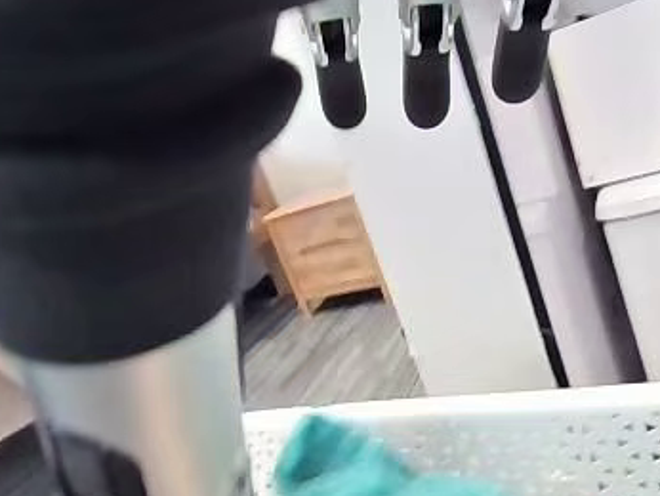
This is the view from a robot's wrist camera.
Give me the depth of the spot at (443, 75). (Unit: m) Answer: 0.19 m from the camera.
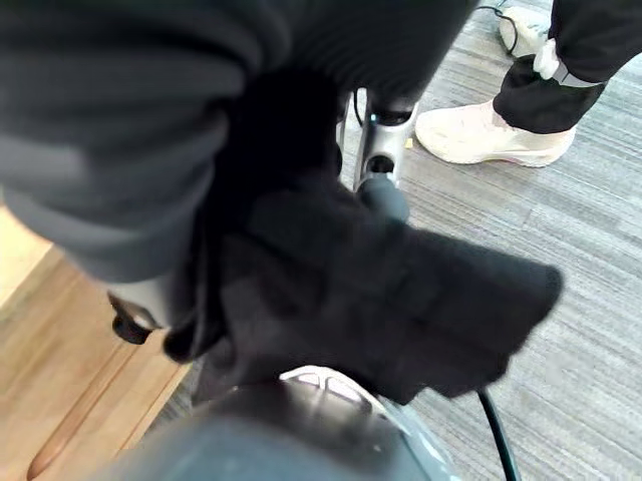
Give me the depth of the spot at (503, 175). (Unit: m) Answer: 0.73 m from the camera.
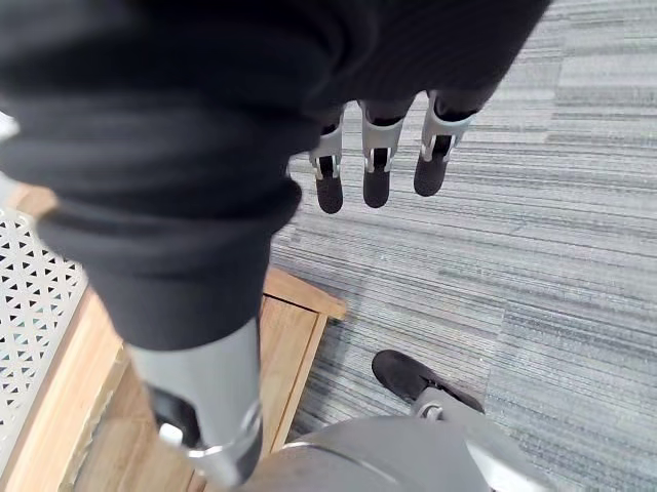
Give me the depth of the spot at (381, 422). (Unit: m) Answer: 0.16 m from the camera.
